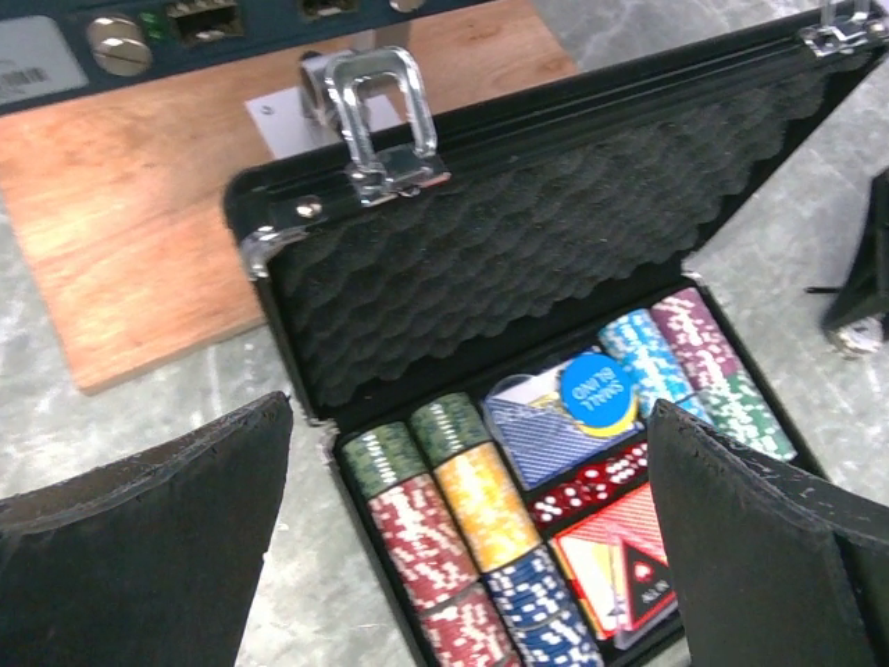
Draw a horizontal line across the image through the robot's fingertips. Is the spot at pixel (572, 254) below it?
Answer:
No.
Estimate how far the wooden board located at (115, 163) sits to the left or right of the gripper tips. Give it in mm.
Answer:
Left by 260 mm.
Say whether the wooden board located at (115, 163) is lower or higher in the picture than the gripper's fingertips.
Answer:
Higher.
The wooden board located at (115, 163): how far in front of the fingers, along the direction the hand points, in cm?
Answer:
27.2 cm.
